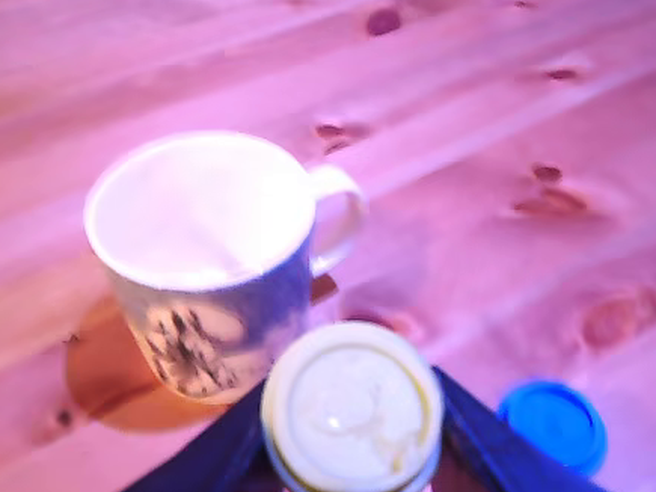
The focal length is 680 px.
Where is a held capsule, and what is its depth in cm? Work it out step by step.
Position in the image: (352, 417)
Opposite edges: (259, 412), (441, 428)
Apparent size = sqrt((441 - 259)^2 + (428 - 412)^2) = 183 px
Actual size ≈ 2.9 cm
Distance from the camera = focal length * actual size / apparent size = 680 * 2.9 / 183 = 10.8 cm
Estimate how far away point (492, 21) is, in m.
0.51
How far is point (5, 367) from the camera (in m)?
0.30
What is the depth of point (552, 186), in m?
0.38
